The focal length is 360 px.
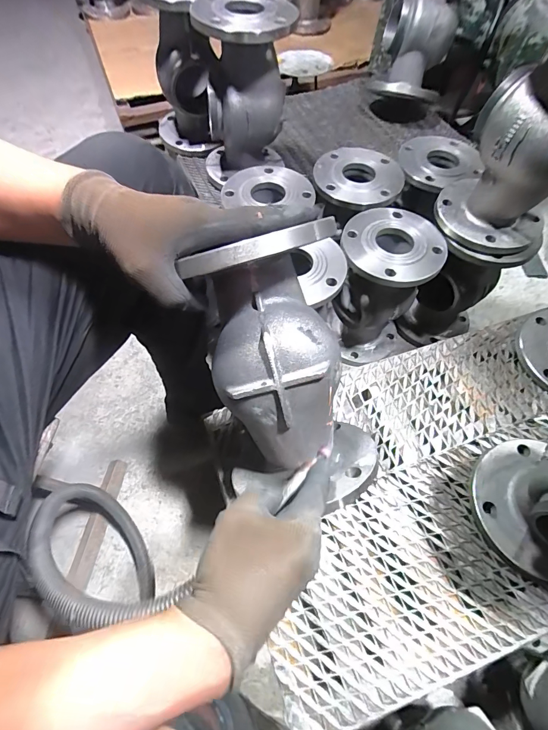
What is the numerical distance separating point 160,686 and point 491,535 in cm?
43.3

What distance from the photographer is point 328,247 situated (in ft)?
2.105

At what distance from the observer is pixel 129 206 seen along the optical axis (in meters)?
0.294

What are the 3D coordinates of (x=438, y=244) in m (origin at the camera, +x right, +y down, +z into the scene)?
(0.279, -0.204, 0.633)

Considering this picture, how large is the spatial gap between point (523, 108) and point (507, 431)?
444 millimetres

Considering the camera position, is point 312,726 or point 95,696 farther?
point 312,726

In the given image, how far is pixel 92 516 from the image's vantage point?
0.646 metres

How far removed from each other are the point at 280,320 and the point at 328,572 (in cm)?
32.9

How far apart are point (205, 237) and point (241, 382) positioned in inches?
5.11

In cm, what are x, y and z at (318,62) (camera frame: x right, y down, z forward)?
(11.5, -80.3, 98.3)

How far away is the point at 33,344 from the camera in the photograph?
1.228 feet

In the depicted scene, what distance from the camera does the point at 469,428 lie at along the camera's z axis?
55.5cm

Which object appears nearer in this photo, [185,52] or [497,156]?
[497,156]

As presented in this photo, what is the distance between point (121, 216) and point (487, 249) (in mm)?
596

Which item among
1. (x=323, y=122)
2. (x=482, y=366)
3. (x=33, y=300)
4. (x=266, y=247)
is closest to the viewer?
(x=266, y=247)

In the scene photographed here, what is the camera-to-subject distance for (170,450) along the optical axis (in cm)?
71.6

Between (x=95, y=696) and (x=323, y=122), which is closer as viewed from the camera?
(x=95, y=696)

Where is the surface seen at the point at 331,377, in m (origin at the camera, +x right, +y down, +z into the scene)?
(0.054, 0.012, 0.349)

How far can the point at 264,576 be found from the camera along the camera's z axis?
24.0cm

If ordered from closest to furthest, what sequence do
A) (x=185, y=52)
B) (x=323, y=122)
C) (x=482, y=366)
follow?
(x=482, y=366) → (x=185, y=52) → (x=323, y=122)

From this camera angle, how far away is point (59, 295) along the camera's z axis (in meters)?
0.366

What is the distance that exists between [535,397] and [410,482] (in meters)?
0.261

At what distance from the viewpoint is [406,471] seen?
523 millimetres
